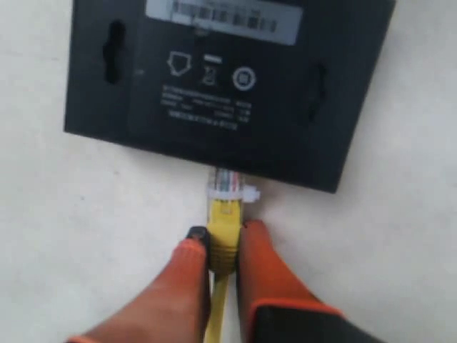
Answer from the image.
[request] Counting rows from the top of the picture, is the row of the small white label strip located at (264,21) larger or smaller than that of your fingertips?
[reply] smaller
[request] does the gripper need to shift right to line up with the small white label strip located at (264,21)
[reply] yes
